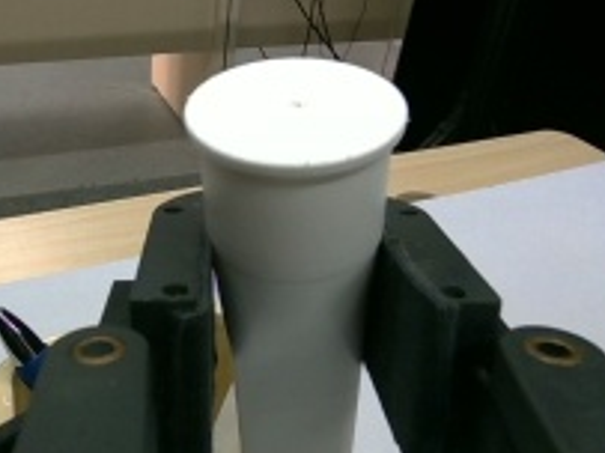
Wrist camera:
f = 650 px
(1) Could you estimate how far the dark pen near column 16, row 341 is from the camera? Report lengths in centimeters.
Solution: Approximately 17.2 cm.
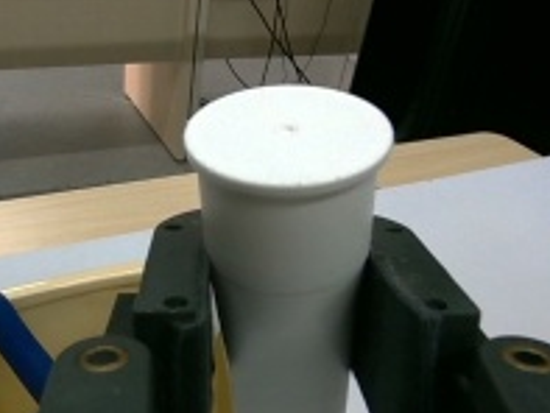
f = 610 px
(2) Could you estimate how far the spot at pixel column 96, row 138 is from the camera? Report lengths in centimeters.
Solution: Approximately 198.9 cm.
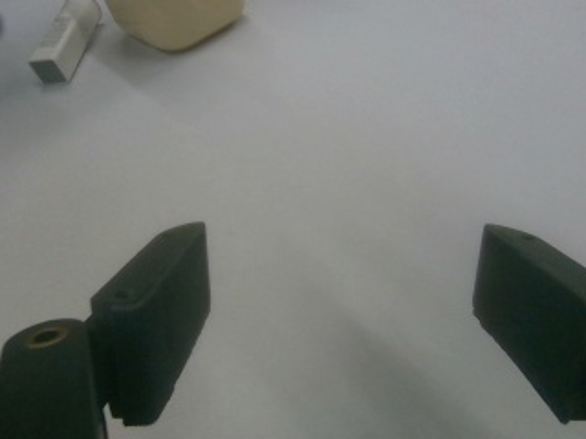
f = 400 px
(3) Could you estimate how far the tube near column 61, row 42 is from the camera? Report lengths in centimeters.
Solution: Approximately 28.0 cm.
